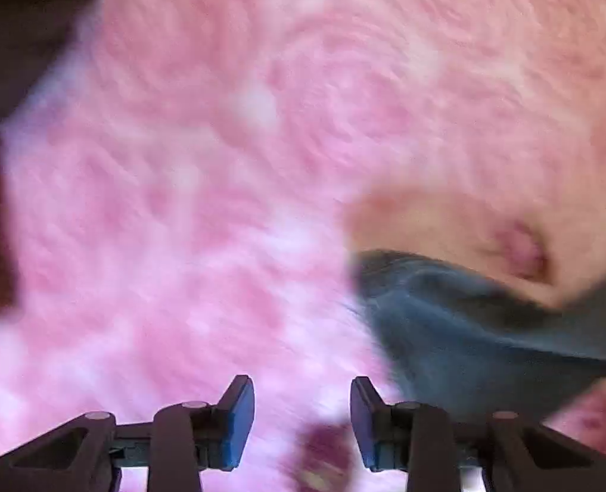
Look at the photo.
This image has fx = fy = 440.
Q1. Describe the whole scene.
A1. A pink, rose-patterned fabric fills most of the view, with a dark blue-grey cloth and a tan area marked by a dark reddish patch on the right. Two black gripper fingers with bluish inner faces reach in from the bottom. The image is blurry, and something dark brown shows at the left edge.

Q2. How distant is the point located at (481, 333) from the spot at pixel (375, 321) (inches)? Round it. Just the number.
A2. 2

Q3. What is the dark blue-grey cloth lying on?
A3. The pink patterned fabric

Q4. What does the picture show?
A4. A two-fingered gripper is above a soft pink surface with a rose-like pattern, with a dark blue-grey cloth lying on the right.

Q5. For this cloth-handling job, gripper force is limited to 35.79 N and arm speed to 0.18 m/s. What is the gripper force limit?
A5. The gripper force limit is 35.79 N.

